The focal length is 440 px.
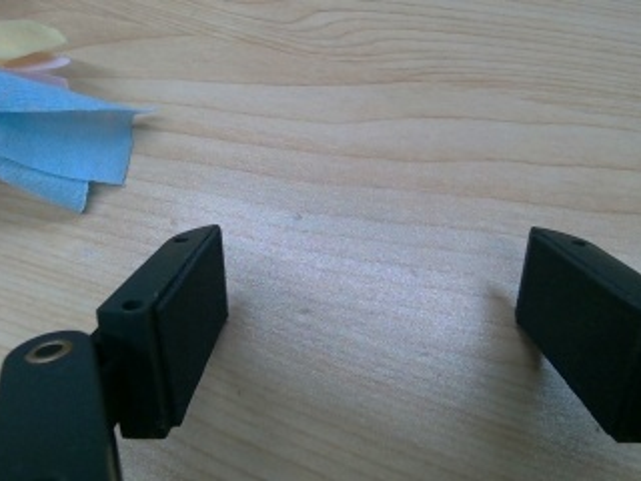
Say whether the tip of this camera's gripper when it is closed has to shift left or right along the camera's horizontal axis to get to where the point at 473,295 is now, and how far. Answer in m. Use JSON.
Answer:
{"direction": "right", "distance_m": 0.024}

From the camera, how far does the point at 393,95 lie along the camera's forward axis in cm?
13.5

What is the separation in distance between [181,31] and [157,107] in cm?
3.6

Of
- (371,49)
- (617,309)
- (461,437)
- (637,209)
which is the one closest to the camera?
(617,309)

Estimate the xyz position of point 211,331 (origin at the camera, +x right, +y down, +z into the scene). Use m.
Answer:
(-0.020, 0.017, 0.083)

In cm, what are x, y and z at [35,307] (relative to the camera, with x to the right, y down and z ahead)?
(-6.8, 1.6, 10.6)

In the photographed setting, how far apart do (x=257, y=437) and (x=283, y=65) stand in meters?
0.11

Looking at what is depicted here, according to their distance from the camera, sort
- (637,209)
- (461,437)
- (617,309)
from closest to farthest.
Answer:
(617,309)
(461,437)
(637,209)

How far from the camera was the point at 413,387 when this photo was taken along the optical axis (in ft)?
0.31

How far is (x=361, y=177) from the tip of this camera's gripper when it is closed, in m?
0.03

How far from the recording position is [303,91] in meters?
0.14

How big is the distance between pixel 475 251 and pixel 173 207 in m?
0.08

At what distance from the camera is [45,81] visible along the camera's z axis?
4.70 inches

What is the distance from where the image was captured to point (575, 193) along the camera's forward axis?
4.55 inches

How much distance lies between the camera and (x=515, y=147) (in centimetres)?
12.4

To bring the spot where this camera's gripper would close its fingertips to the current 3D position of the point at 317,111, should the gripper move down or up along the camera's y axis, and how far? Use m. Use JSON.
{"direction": "up", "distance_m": 0.046}

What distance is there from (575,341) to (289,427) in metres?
0.06

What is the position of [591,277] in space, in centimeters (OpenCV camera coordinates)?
(4.4, 0.6, 6.8)

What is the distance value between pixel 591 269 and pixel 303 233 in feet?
0.21

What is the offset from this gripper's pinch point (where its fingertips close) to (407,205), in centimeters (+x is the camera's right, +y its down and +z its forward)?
(1.0, -1.6, 0.4)

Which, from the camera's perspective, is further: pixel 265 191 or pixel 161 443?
pixel 265 191

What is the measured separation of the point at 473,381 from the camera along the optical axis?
3.67 inches

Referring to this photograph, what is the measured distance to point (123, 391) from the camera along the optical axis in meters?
0.06

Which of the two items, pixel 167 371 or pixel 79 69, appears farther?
pixel 79 69

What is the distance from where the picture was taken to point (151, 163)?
0.13m

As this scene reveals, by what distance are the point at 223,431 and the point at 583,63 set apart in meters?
0.15
